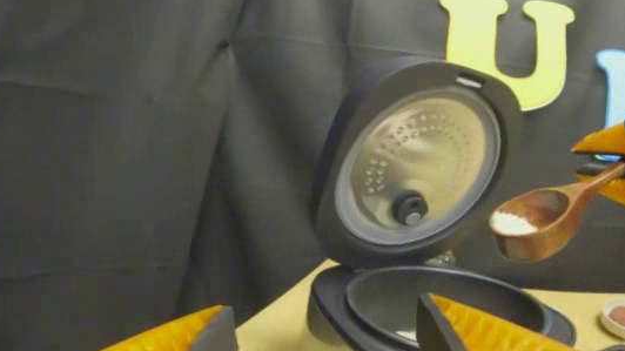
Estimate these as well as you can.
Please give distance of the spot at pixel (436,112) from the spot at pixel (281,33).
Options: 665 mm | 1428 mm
665 mm
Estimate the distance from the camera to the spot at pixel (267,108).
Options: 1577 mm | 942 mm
942 mm
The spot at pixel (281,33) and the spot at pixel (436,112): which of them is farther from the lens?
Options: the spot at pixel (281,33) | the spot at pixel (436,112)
the spot at pixel (281,33)
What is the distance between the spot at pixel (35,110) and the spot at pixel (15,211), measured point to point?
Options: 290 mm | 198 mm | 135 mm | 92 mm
198 mm
